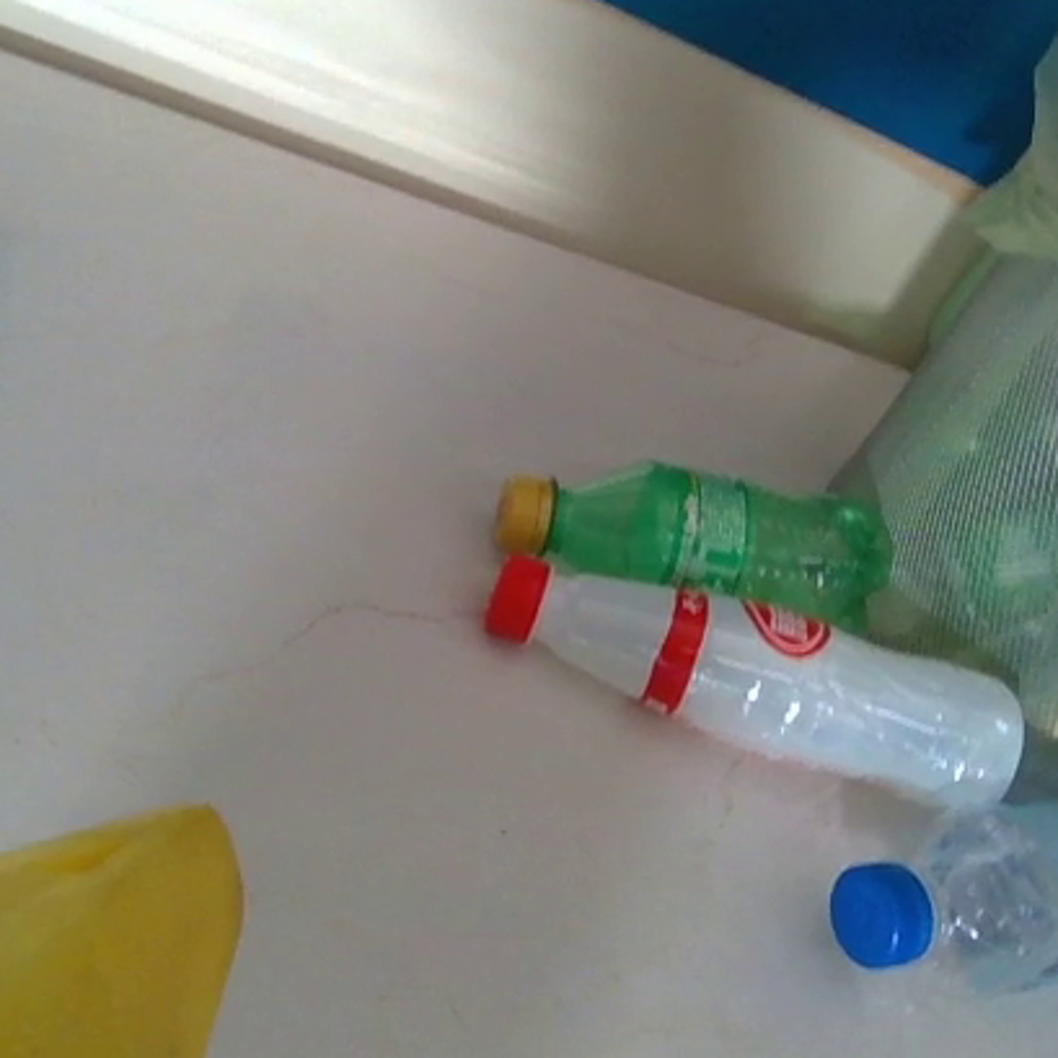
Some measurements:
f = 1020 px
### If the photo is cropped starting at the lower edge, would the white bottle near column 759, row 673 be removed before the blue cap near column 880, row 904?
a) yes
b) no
b

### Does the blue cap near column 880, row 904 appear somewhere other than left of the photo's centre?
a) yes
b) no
a

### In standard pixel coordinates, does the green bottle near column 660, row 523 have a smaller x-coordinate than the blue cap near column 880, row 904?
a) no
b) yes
b

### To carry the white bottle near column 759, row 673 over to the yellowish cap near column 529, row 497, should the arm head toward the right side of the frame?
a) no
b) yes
a

